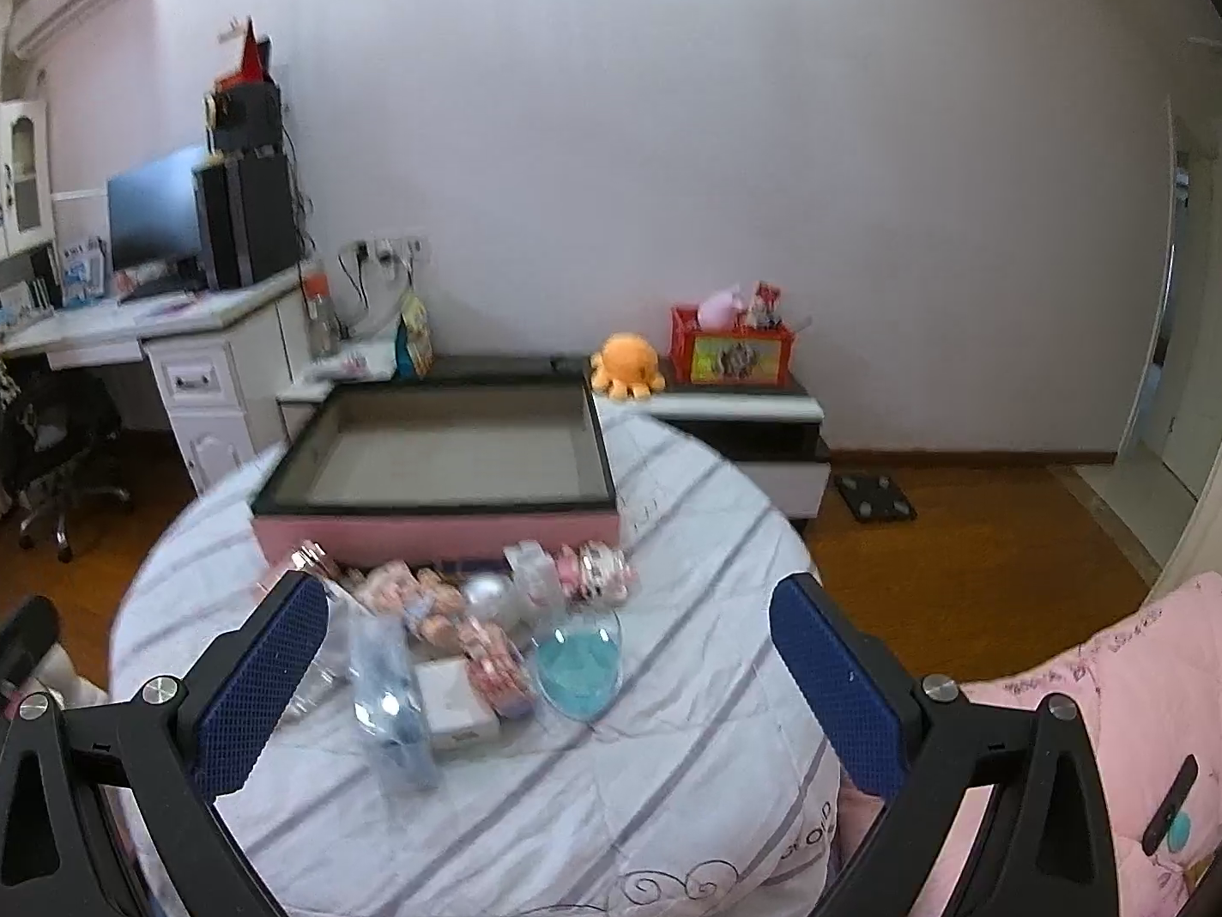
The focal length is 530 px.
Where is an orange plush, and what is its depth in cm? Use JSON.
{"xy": [629, 364], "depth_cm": 131.3}
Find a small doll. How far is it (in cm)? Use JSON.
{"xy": [495, 671], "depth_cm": 25.9}
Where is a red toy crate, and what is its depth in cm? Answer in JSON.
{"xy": [734, 356], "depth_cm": 136.6}
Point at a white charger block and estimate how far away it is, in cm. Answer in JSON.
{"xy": [457, 717], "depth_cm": 25.1}
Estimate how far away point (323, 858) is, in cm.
18.0
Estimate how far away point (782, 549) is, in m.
0.385
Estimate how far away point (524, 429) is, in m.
0.563
